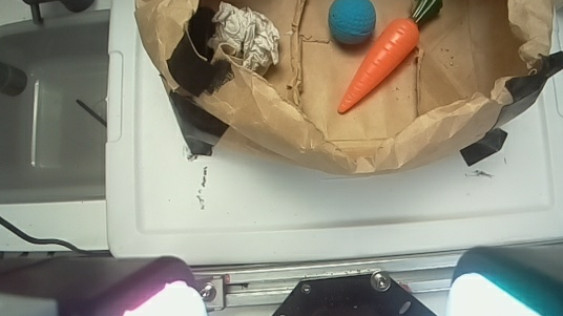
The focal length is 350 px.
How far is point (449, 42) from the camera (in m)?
0.301
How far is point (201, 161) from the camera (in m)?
0.295
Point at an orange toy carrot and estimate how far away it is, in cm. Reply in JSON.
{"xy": [398, 38], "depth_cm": 27.9}
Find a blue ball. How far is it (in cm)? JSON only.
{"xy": [352, 16], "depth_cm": 27.2}
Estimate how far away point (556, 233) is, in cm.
28.5
